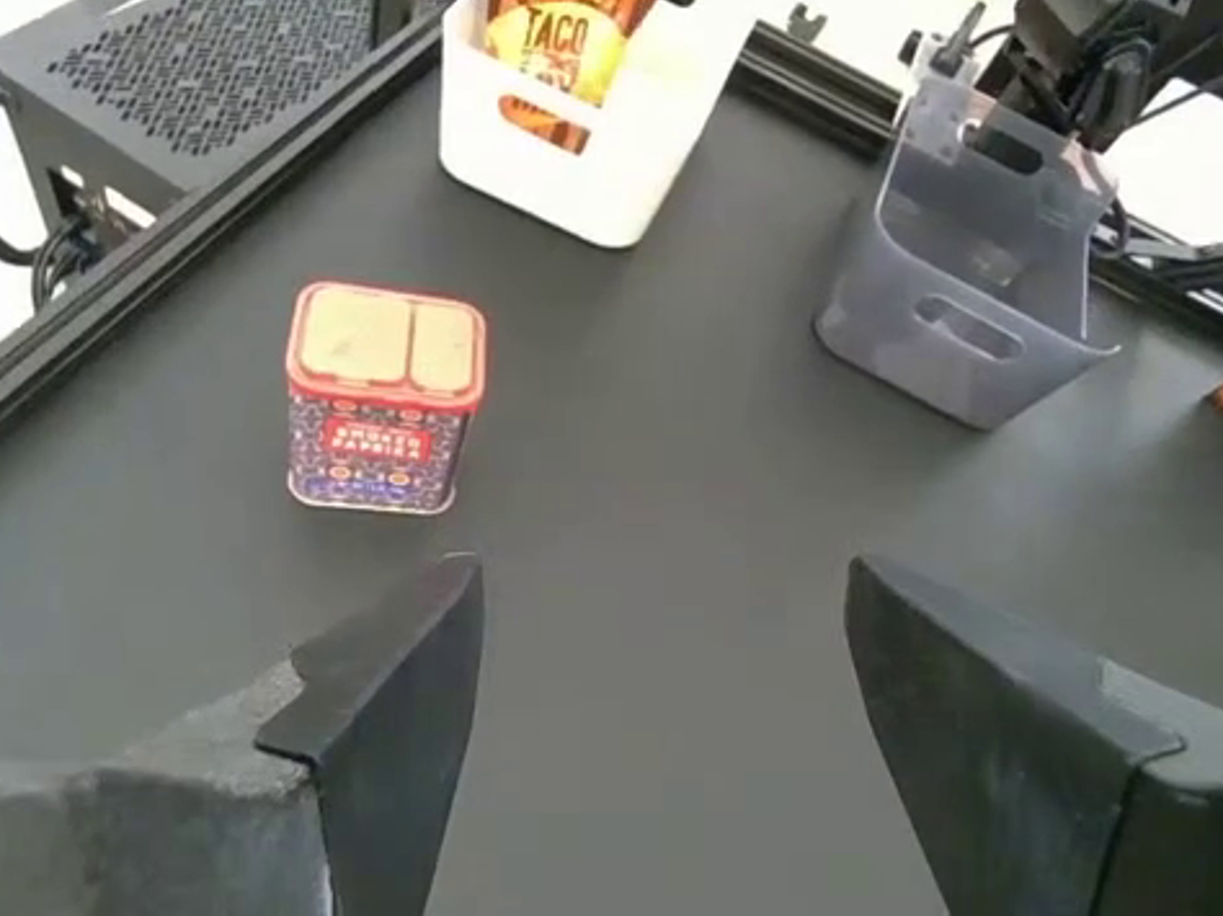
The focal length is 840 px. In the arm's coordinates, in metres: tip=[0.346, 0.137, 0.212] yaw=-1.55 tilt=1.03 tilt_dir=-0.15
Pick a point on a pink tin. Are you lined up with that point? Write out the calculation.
Pink tin: at (388, 398)
Spot straight below the gripper: (443, 903)
Gap right in the image ≈ -0.044 m
Gap up in the image ≈ 0.134 m
Image right, in the arm's axes = (cos(yaw), sin(yaw)) = (cos(-1.55), sin(-1.55)) = (0.021, -1.000)
Image up, in the arm's axes = (-sin(yaw), cos(yaw)) = (1.000, 0.021)
Move = gap right × image right + gap up × image up = -0.044 × (0.021, -1.000) + 0.134 × (1.000, 0.021) = (0.133, 0.047) m
Target = tip + move = (0.346, 0.137) + (0.133, 0.047) = (0.479, 0.184) m
Distance to move = √(0.133² + 0.047²) = 0.141 m
Lined up (within 0.02 m)? 0.141 ≥ 0.02, so no
